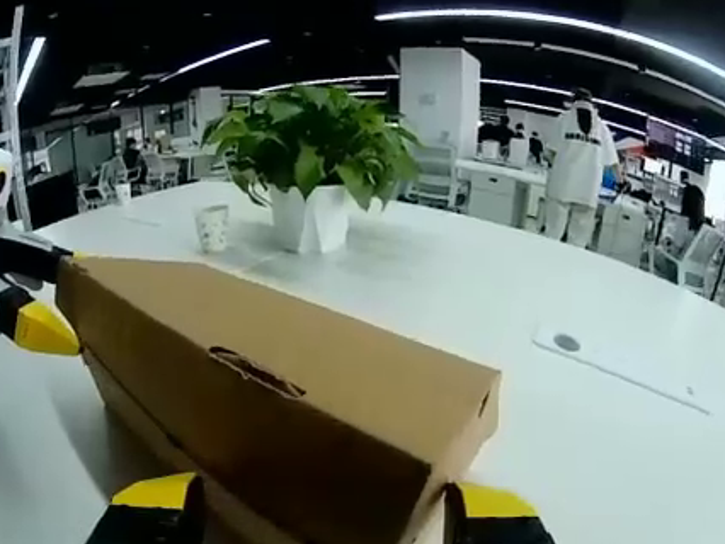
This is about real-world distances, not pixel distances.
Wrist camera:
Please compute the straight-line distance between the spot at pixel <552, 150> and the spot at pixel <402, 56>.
3.7 metres
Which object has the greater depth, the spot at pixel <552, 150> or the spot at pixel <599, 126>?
the spot at pixel <552, 150>
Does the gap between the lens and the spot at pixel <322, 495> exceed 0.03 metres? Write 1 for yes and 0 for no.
1
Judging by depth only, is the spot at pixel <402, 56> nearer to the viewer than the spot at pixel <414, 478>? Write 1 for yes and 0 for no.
0
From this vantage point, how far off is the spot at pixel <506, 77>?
5.4 metres
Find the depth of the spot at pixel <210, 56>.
4.7 metres
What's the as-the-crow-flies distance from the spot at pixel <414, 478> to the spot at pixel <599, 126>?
2.8 metres
